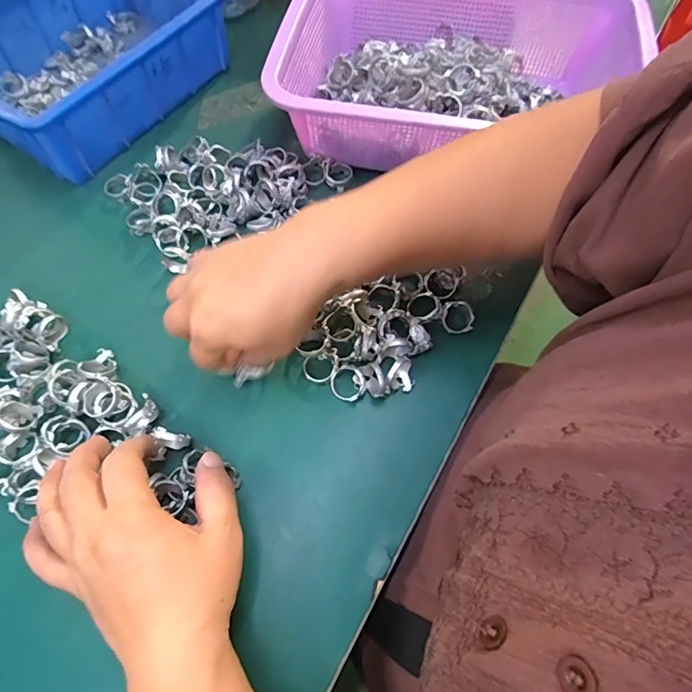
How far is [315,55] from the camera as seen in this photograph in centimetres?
42.9

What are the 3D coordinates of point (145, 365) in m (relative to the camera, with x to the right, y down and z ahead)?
(-0.155, 0.016, 0.328)

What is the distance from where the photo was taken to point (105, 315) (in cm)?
34.7

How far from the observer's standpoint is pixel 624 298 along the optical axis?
0.758 feet

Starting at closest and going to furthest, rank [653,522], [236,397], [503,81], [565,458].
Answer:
[653,522] < [565,458] < [236,397] < [503,81]

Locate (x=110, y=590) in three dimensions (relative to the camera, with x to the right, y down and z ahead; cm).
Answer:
(-11.5, 11.9, 20.1)

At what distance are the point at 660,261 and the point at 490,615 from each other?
0.177 metres

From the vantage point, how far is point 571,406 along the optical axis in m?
0.205

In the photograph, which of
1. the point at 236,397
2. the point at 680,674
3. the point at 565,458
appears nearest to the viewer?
the point at 680,674

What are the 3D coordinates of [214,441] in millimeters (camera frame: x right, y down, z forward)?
(-93, 68, 301)

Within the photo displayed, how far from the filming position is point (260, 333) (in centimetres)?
24.7

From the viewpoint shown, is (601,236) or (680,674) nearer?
(680,674)

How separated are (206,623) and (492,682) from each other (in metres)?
0.127

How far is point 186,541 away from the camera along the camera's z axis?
213 mm

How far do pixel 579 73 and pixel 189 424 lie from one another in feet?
1.622

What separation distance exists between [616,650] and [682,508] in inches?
2.09

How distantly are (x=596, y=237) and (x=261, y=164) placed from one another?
11.06 inches

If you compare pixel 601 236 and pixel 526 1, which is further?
pixel 526 1

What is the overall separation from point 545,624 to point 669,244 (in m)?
0.172

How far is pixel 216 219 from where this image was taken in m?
0.373

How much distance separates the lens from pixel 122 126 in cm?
40.8

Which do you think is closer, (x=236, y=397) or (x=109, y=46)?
(x=236, y=397)

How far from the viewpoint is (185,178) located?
402 mm
